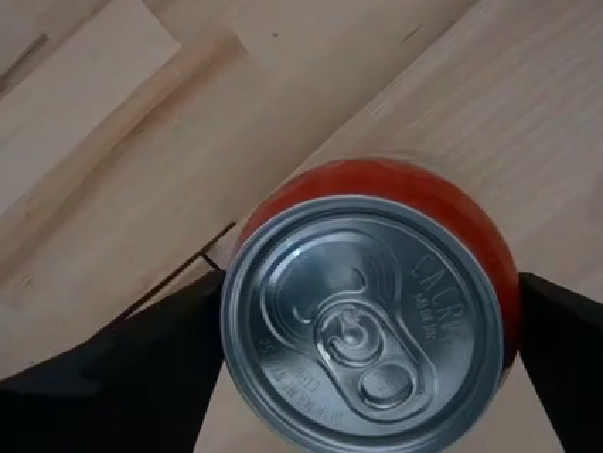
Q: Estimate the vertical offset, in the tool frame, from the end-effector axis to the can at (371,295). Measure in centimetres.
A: 1.2 up
